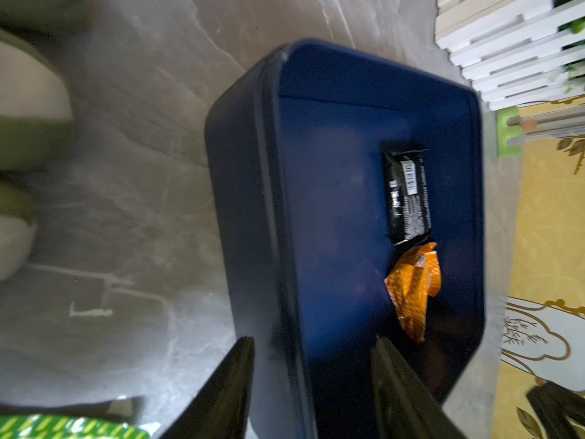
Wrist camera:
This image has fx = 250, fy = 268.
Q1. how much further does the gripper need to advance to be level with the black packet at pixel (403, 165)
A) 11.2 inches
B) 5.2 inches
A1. B

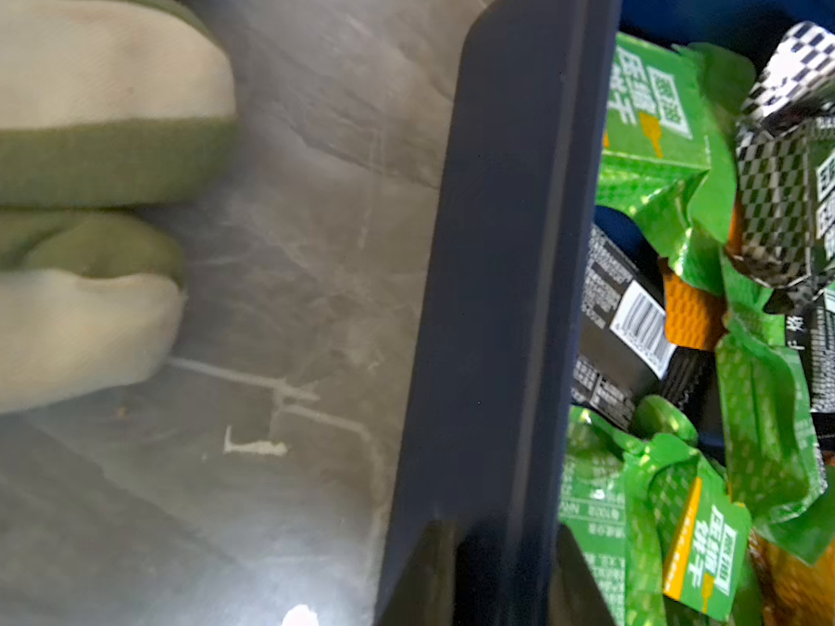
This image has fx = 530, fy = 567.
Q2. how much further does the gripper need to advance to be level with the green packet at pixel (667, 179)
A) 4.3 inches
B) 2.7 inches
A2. B

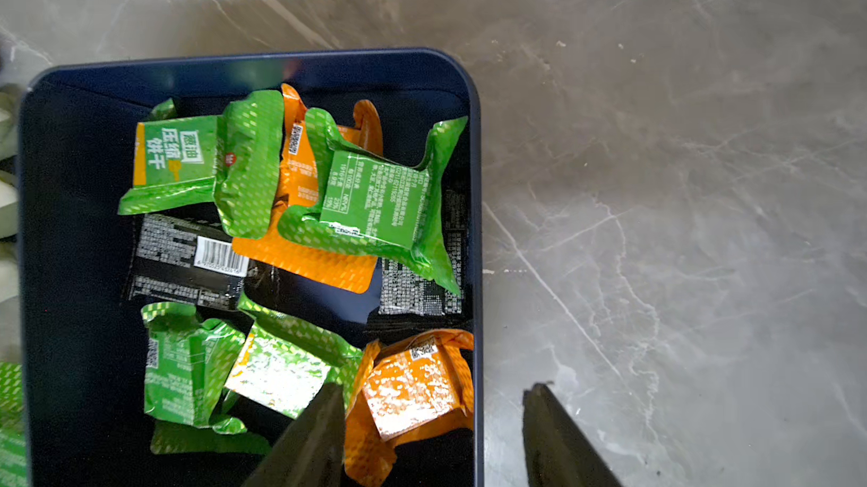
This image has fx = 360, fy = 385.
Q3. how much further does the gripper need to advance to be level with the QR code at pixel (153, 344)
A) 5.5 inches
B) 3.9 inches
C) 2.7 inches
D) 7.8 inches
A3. C

